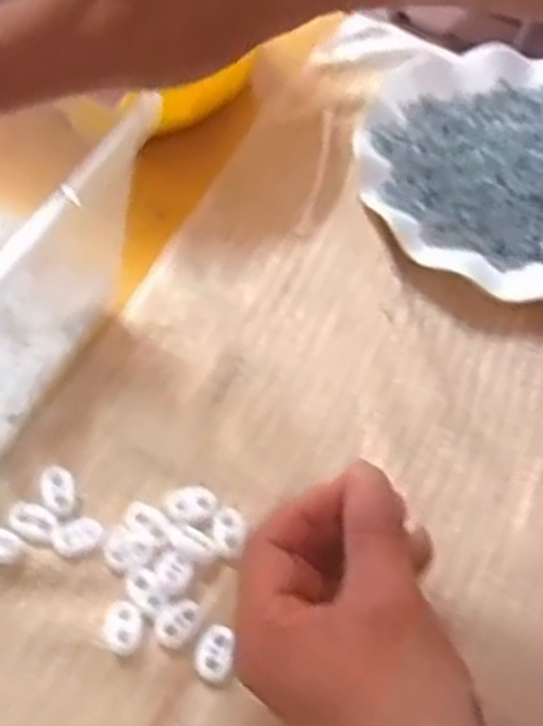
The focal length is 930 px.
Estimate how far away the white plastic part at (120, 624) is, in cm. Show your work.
Opposite edges: (122, 600), (122, 656)
Physical span ≈ 2.3 cm
Span in pixels = 656 - 600 = 56 px
Depth = focal length * physical span / span in pixels = 930 * 2.3 / 56 = 38.2 cm
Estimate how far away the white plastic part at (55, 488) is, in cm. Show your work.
Opposite edges: (59, 466), (60, 517)
Physical span ≈ 2.3 cm
Span in pixels = sqrt((60 - 59)^2 + (517 - 466)^2) = 51 px
Depth = focal length * physical span / span in pixels = 930 * 2.3 / 51 = 41.9 cm
